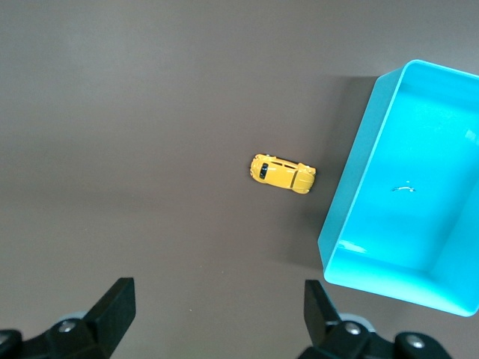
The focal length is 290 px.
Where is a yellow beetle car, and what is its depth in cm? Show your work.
Pixel: (270, 170)
Endpoints: (250, 164), (312, 181)
Size in pixels = √((312 - 250)² + (181 - 164)²) = 64 px
Actual size ≈ 10.4 cm
Distance = focal length · actual size / size in pixels = 290 · 10.4 / 64 = 47.1 cm
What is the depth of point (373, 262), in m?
0.522
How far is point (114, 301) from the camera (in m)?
0.126
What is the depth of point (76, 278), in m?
0.565
